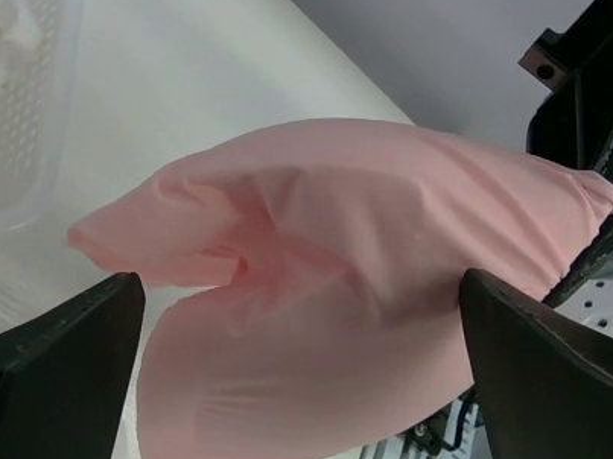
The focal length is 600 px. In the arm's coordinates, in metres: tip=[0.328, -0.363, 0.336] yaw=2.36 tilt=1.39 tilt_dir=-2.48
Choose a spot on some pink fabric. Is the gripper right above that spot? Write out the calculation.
Pink fabric: at (336, 231)
Going straight down, the gripper lands at: (260, 307)
Error right in the image ≈ 0.007 m
Error up in the image ≈ 0.014 m
Image right, in the arm's axes = (cos(yaw), sin(yaw)) = (cos(2.36), sin(2.36)) = (-0.710, 0.704)
Image up, in the arm's axes = (-sin(yaw), cos(yaw)) = (-0.704, -0.710)
Move = error right × image right + error up × image up = 0.007 × (-0.710, 0.704) + 0.014 × (-0.704, -0.710) = (-0.015, -0.005) m
Target = tip + move = (0.328, -0.363) + (-0.015, -0.005) = (0.313, -0.368) m
Length of the move = √((-0.015)² + (-0.005)²) = 0.016 m
Lined up (within 0.02 m)? 0.016 < 0.02, so yes
